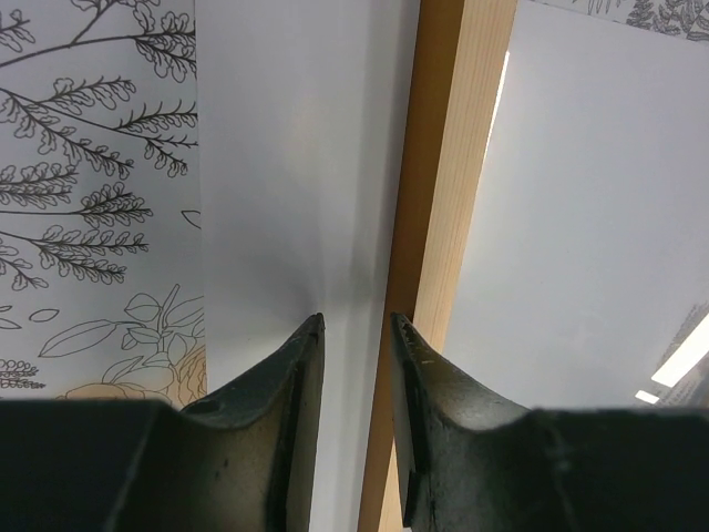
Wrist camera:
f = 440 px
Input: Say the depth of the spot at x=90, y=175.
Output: 10.2 cm
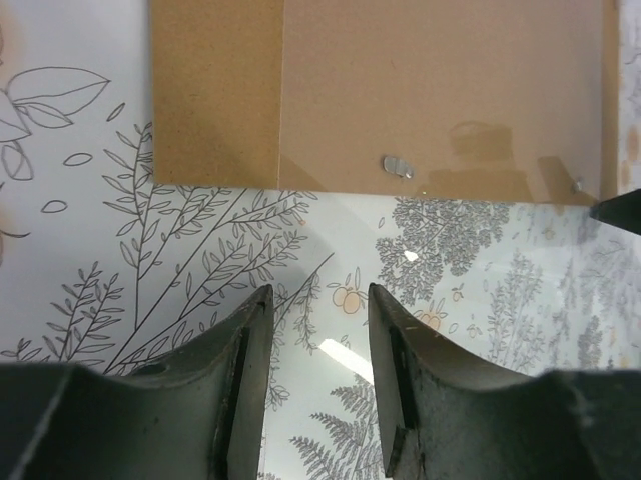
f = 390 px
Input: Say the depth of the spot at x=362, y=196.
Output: 18.1 cm
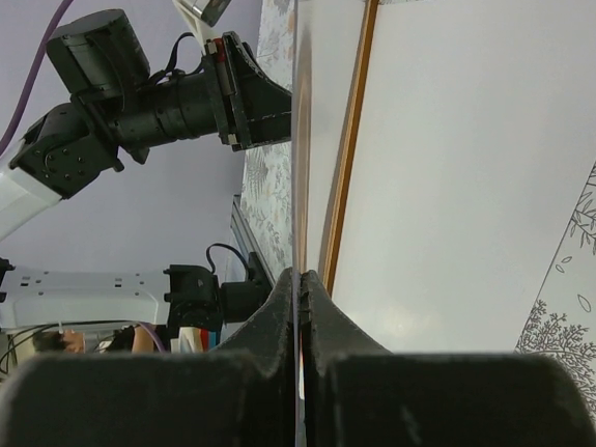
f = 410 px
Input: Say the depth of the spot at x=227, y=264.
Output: 94.5 cm
